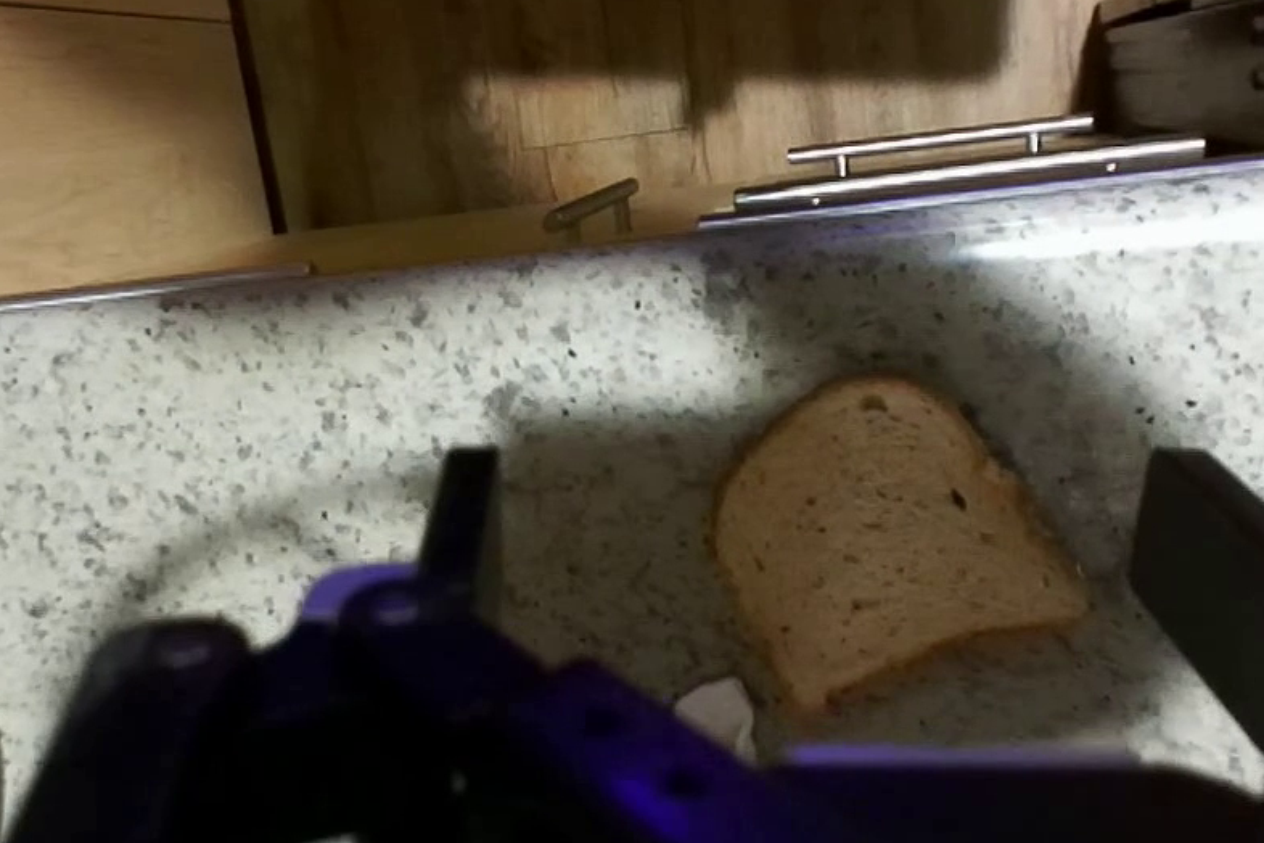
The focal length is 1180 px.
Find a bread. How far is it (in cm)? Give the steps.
Pixel: (888, 554)
Edges: (734, 601), (1013, 474)
Span in the image = √((1013 − 734)² + (601 − 474)²) = 307 px
Actual span ≈ 9.2 cm
Distance from the camera = focal length × actual span / span in the image = 1180 × 9.2 / 307 = 35.4 cm
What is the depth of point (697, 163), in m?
1.244
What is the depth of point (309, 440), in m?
0.405
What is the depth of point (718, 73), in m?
1.209
